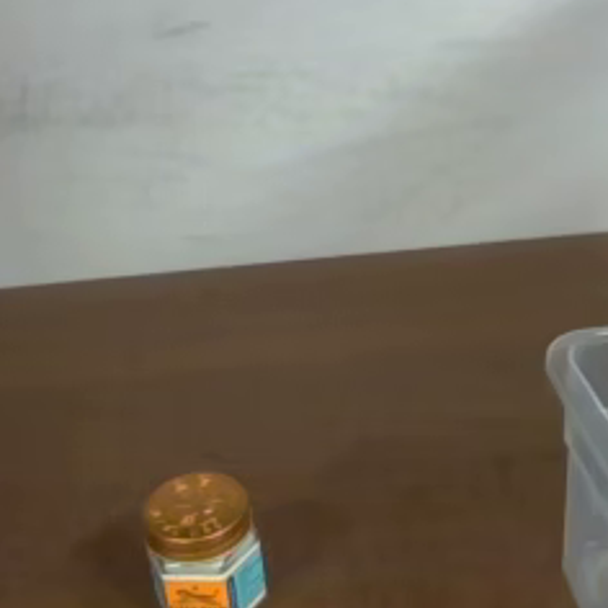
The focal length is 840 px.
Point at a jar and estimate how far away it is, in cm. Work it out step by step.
Pixel: (197, 511)
Endpoints: (153, 564), (259, 541)
Size in the image = sqrt((259 - 153)^2 + (564 - 541)^2) = 108 px
Physical size ≈ 3.8 cm
Depth = focal length * physical size / size in the image = 840 * 3.8 / 108 = 29.6 cm
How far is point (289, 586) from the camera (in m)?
0.34
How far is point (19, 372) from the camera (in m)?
0.50
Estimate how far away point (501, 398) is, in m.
0.44
